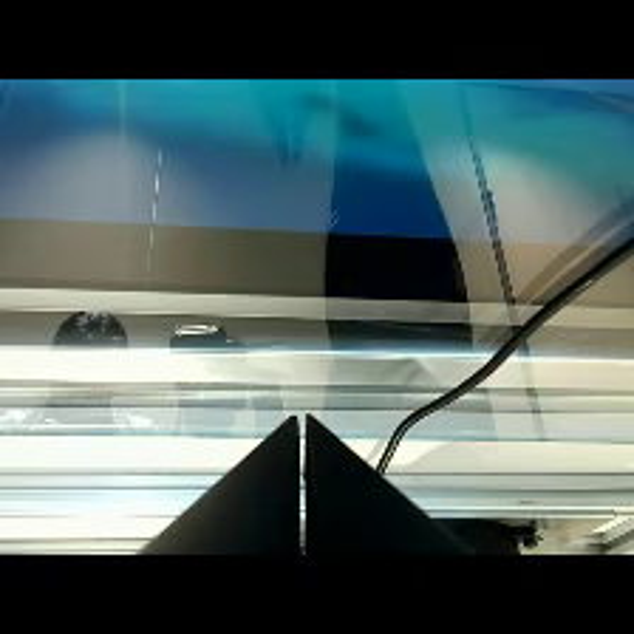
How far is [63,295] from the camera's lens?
0.382 m

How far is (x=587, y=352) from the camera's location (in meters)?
0.432

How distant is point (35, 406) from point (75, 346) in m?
0.066

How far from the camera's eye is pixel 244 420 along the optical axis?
1.430 ft

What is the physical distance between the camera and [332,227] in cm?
40.7

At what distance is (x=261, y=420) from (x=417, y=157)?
202 mm

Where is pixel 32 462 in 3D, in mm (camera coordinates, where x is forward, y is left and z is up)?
(468, 175, -80)

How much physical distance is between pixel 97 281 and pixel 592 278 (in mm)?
315

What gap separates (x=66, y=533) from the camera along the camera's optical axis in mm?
549

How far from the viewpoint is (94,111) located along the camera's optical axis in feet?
1.331

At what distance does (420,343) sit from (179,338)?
153 millimetres

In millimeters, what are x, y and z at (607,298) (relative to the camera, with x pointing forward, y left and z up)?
(432, -220, 36)

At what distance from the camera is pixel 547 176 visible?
0.440 metres

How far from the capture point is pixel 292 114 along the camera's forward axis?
415mm

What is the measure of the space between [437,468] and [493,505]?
0.268 feet

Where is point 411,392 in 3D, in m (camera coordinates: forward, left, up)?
(0.439, -0.092, -0.027)

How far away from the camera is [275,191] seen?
1.322ft

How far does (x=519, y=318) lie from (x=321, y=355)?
0.428ft
